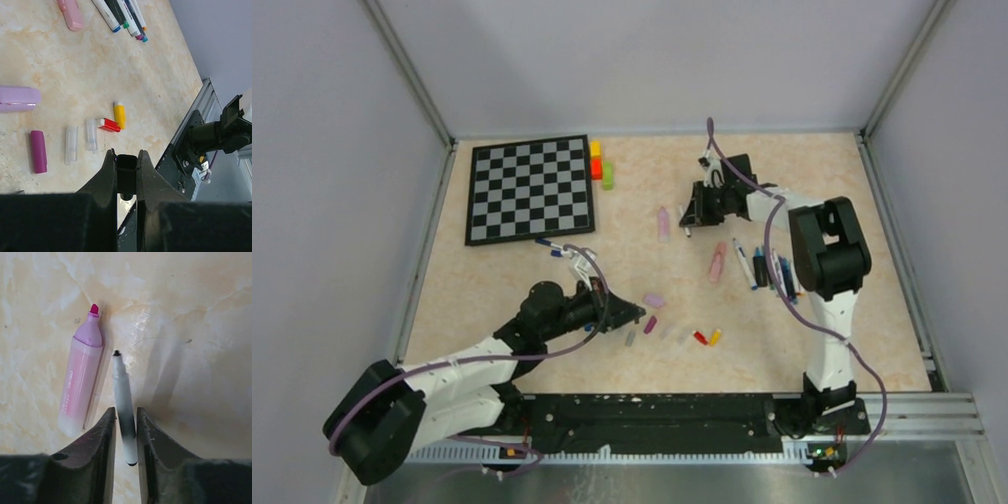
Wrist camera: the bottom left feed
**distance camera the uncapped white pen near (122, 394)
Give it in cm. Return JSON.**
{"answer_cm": 12.2}

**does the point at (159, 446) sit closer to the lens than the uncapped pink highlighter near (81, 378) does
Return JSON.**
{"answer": true}

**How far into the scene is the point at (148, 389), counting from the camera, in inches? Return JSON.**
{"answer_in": 5.7}

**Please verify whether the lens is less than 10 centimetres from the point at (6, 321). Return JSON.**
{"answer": false}

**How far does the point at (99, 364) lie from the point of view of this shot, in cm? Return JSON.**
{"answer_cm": 16.5}

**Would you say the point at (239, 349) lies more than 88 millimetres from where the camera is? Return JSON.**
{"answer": true}

